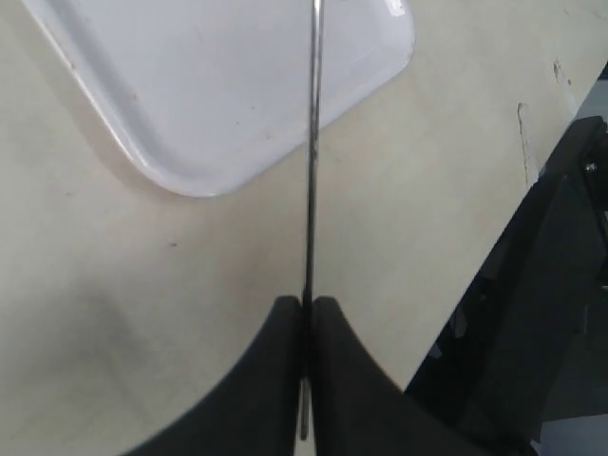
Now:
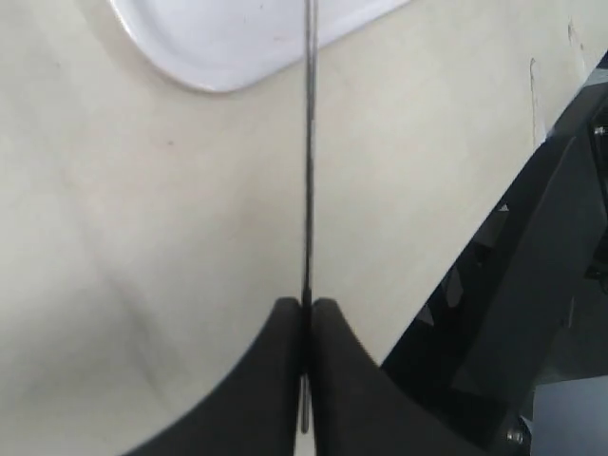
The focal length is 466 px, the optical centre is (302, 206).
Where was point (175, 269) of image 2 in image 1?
[186, 362]
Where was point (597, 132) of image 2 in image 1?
[588, 168]
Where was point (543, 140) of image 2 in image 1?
[536, 179]
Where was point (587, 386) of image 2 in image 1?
[590, 424]
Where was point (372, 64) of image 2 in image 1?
[361, 139]
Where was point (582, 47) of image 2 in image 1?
[570, 82]
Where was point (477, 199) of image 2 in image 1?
[472, 248]
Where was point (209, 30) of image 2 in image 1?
[208, 140]
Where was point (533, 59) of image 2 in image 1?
[520, 103]
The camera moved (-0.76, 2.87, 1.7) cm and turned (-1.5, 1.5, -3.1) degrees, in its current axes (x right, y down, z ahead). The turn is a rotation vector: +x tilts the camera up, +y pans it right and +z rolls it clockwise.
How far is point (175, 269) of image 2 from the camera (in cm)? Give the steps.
Match in image 1: (186, 362)
Lens distortion: small
With the camera's turn undone = (186, 362) rotated by (1.5, -1.5, 3.1) degrees = (166, 343)
Disparity in y = 343 - 269 = 74 px
Pixels from centre = 343 - 206 = 137 px
Depth = (focal length * move down - pixels from centre * move ahead) / disparity = (466 * 2.87 - 137 * 1.7) / 74 = (1337.42 - 232.9) / 74 = 1104.52 / 74 = 14.9 cm
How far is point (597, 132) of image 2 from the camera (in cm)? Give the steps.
Match in image 1: (588, 168)
Lens distortion: small
With the camera's turn undone = (588, 168) rotated by (1.5, -1.5, 3.1) degrees = (574, 171)
Disparity in y = 171 - 132 = 39 px
Pixels from centre = 171 - 206 = -35 px
Depth = (focal length * move down - pixels from centre * move ahead) / disparity = (466 * 2.87 - (-35) * 1.7) / 39 = (1337.42 - (-59.5)) / 39 = 1396.92 / 39 = 35.8 cm
